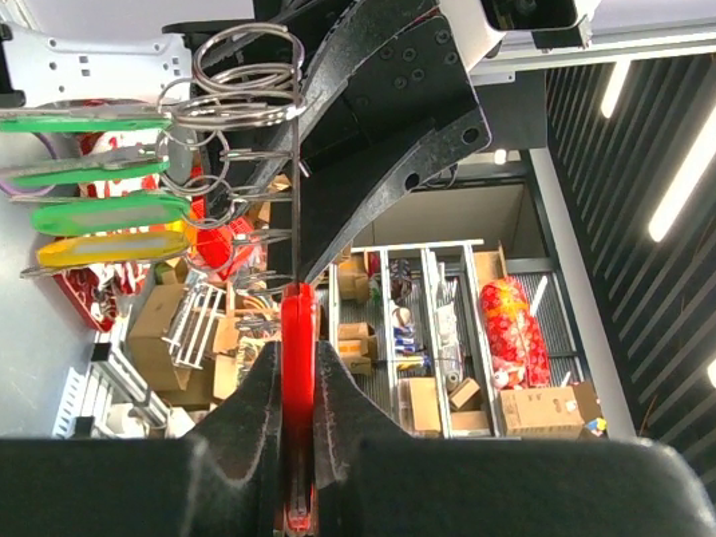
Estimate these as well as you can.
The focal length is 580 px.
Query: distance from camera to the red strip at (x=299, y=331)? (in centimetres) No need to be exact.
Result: The camera is 10 centimetres from the red strip at (x=299, y=331).
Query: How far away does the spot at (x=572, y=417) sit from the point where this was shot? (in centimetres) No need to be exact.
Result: Approximately 371 centimetres.
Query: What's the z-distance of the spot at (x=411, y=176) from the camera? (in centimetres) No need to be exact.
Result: About 25 centimetres.
